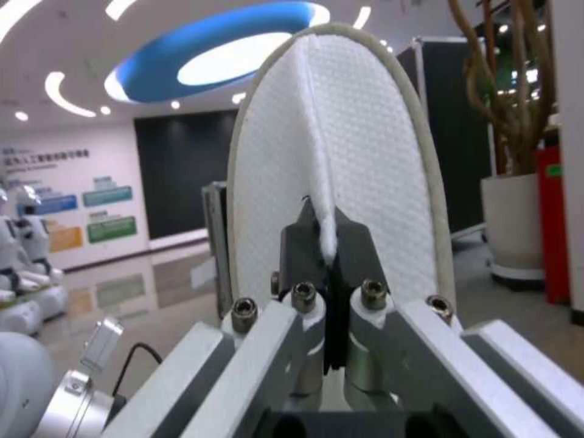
Of point [555, 319] and point [460, 238], nearest the camera position is point [555, 319].
Of point [543, 186] and point [258, 22], the one with the larger depth is point [258, 22].
The Euclidean distance from point [543, 186] to point [460, 238] measures 123 centimeters.
The segment joining point [52, 30] and point [555, 319] has a length of 525 centimeters.
